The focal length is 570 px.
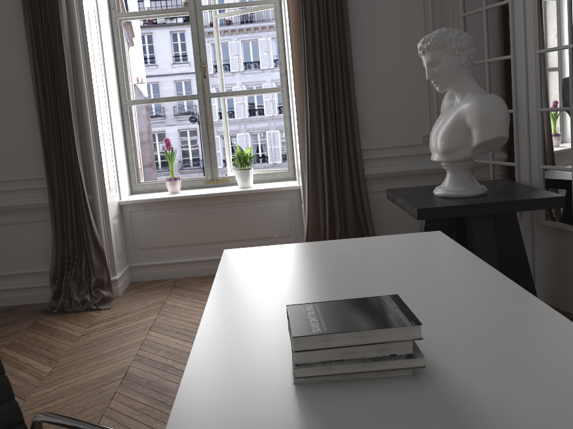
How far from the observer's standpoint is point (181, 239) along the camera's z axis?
15.5 feet

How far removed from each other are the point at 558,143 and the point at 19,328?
3.59m

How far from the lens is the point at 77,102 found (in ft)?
13.6

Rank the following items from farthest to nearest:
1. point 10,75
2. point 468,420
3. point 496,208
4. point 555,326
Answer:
point 10,75 > point 496,208 > point 555,326 > point 468,420

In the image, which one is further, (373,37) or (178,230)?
(178,230)

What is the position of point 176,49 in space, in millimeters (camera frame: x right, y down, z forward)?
(-1477, -2210, 7480)

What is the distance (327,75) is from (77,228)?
7.03 ft

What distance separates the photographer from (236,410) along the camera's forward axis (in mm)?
1087

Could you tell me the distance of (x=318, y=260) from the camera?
2078mm

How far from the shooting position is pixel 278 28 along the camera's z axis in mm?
4732

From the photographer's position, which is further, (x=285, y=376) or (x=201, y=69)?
(x=201, y=69)

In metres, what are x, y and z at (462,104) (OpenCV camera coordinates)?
(0.92, -0.58, 2.99)

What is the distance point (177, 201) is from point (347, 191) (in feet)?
4.66

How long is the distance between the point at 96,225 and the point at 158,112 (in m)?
3.62

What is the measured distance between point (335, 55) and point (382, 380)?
126 inches

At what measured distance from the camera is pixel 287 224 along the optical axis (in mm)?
4722

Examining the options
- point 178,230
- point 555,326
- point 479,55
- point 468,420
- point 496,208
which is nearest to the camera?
point 468,420

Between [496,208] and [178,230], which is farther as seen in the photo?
[178,230]

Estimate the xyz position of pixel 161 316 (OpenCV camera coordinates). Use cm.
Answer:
(-84, 69, 387)

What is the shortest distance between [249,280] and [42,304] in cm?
302

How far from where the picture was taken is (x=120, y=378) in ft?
9.81

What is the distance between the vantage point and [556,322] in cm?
137

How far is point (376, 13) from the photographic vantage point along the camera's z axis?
4110 millimetres
